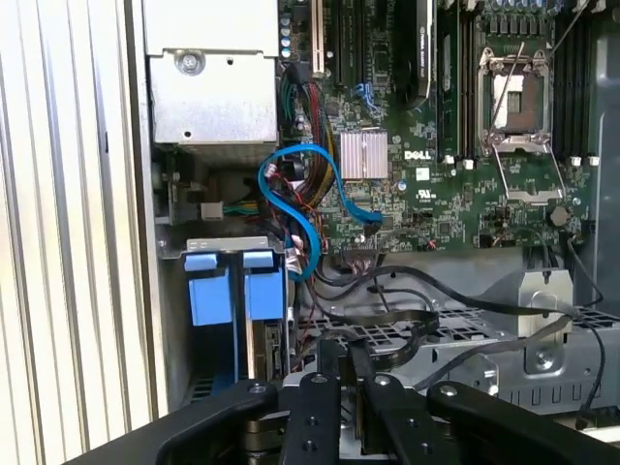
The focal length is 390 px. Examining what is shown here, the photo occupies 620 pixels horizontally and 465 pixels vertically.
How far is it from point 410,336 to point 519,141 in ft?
0.72

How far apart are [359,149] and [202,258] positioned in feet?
0.65

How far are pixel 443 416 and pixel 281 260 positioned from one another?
14.1 cm

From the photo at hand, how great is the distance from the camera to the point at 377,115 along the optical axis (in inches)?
13.99

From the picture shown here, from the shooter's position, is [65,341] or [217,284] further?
[65,341]

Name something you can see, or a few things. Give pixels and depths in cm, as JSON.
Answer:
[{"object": "disk", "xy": [261, 295], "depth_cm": 21.6}, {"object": "grey cage", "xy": [226, 244], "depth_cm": 21.2}, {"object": "grey metal grid", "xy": [387, 334], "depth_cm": 32.6}]

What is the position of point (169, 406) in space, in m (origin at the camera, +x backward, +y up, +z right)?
(-0.206, -0.091, -0.076)

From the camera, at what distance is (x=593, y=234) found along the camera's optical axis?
0.40 m

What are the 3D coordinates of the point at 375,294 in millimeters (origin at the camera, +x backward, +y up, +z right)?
(-380, -57, 65)

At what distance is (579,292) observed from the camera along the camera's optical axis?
15.91 inches

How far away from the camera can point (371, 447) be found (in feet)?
0.31

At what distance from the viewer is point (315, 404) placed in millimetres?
94

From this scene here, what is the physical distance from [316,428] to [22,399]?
1.258 ft

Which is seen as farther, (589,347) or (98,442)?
(98,442)

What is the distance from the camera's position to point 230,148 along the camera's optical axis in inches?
8.52

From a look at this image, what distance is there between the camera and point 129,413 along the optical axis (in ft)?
1.18

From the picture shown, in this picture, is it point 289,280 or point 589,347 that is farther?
point 589,347

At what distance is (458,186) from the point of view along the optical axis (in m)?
0.38
